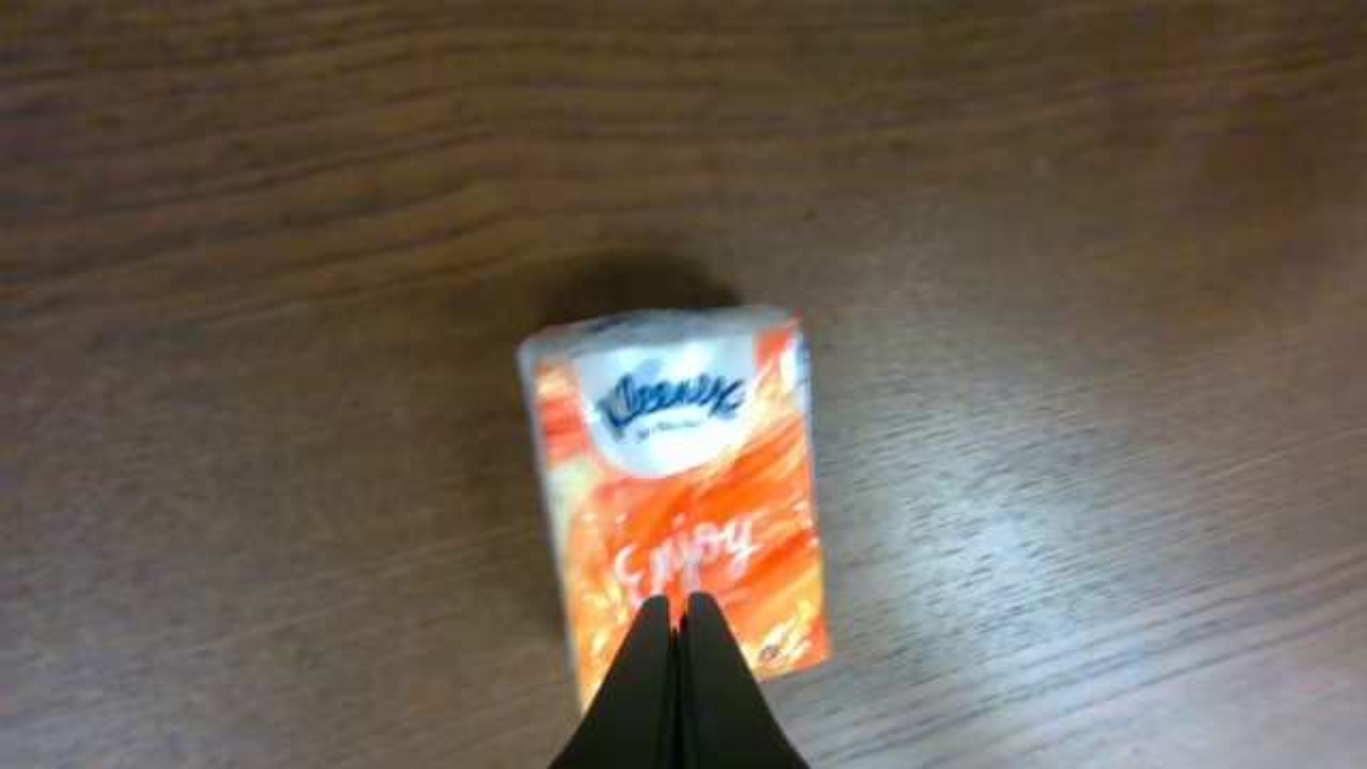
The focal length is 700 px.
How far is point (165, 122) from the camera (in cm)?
12.1
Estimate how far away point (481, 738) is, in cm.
15.7
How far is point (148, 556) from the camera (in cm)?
13.2
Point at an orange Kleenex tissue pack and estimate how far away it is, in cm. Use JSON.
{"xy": [667, 387], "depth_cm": 12.5}
